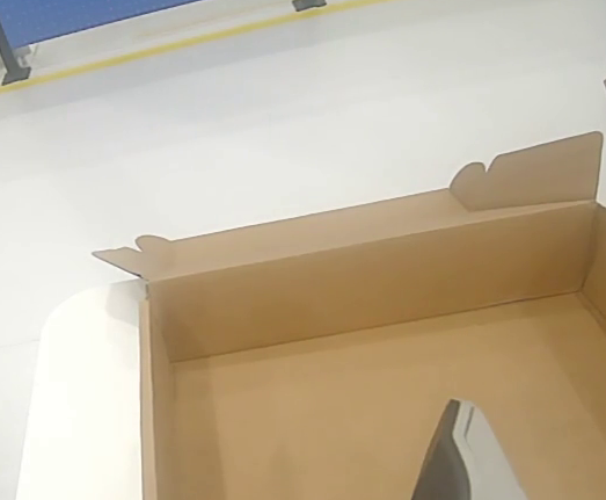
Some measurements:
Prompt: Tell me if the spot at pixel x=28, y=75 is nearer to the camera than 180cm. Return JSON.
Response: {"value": false}

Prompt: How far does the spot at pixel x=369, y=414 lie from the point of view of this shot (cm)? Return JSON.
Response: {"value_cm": 37}

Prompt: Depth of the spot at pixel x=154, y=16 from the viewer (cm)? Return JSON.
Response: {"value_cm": 302}

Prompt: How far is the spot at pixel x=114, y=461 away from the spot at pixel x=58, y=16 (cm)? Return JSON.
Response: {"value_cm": 300}

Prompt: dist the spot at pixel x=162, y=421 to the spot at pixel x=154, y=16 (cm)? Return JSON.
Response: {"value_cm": 307}

